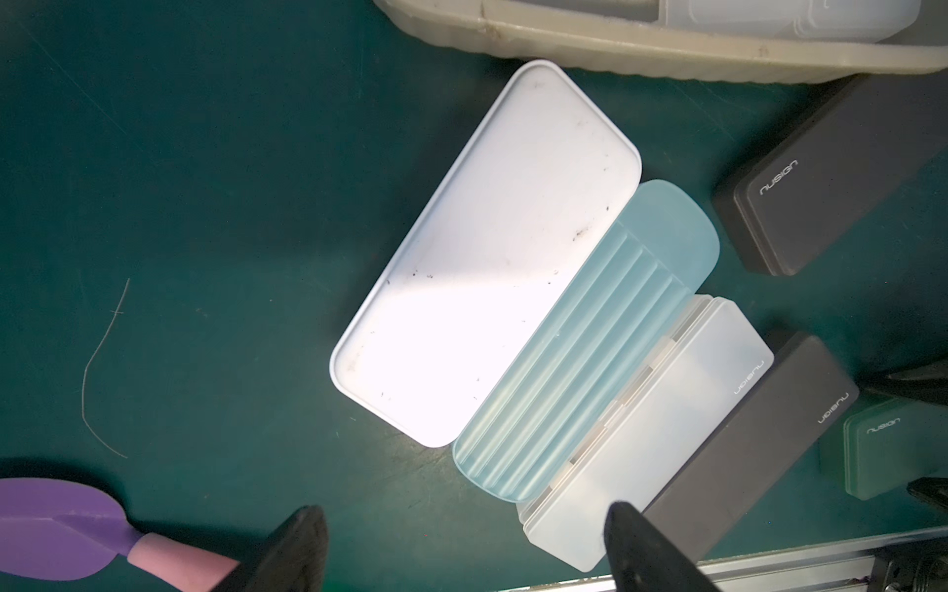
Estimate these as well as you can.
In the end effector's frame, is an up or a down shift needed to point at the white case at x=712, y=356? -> You'd move down.
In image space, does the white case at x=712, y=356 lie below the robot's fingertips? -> No.
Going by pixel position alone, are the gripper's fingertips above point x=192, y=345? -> No.
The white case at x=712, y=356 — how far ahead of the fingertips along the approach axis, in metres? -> The white case at x=712, y=356: 0.120 metres.
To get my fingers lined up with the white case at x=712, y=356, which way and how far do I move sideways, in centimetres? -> 16.1 centimetres to the right.
